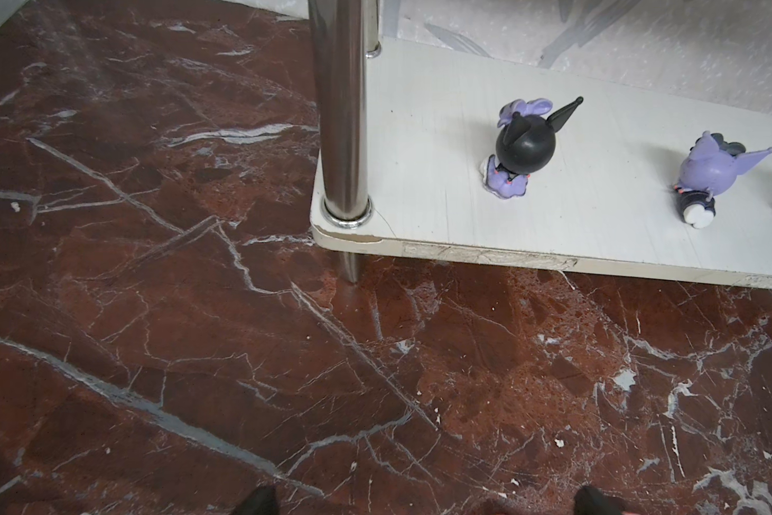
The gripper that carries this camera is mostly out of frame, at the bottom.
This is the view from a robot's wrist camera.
For the black-and-lilac figurine seen at [526, 143], give the up-or-down offset from the gripper's boresight in the wrist image.
Target offset 7.3 cm up.
The black-and-lilac figurine seen at [526, 143], left of the hand or right of it?
That's right.
gripper pushed 40 cm where it points... still short of the black-and-lilac figurine seen at [526, 143]? Answer yes or no.
No.
